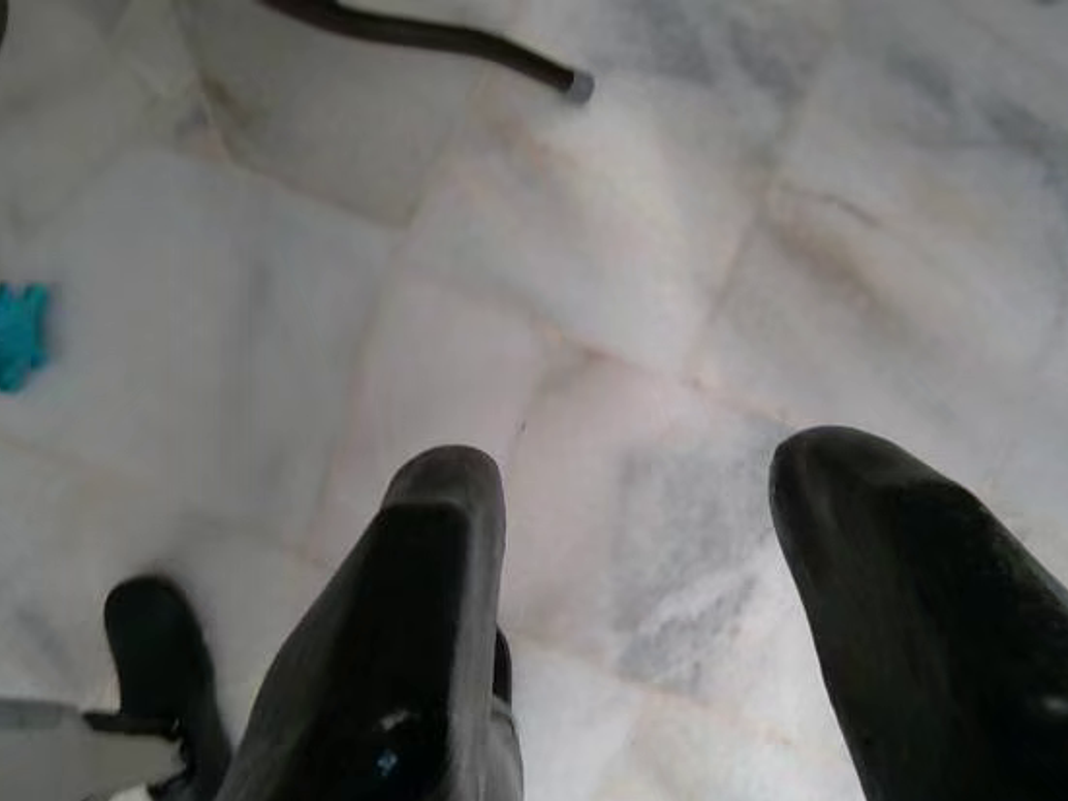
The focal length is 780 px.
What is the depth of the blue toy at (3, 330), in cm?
66.4
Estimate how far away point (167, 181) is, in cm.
68.3
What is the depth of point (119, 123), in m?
0.689
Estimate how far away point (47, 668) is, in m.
0.637
